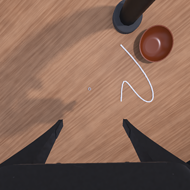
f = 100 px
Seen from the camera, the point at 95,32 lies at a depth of 34.2 cm.
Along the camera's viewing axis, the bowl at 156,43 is 35.2 cm out.
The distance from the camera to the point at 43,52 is 35.1 cm.
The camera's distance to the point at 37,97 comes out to 38.6 cm.
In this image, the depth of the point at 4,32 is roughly 33.4 cm.
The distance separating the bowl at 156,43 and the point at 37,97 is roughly 45.5 cm.
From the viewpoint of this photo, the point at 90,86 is 38.3 cm away.
